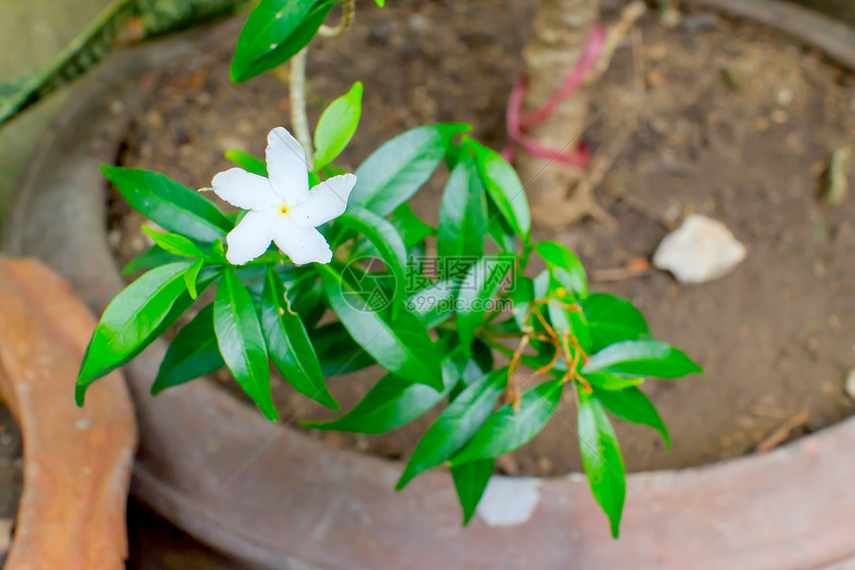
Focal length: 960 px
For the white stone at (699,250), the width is two inches.
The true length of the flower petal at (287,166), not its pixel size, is one inch.
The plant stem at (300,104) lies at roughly fifteen inches from the camera.
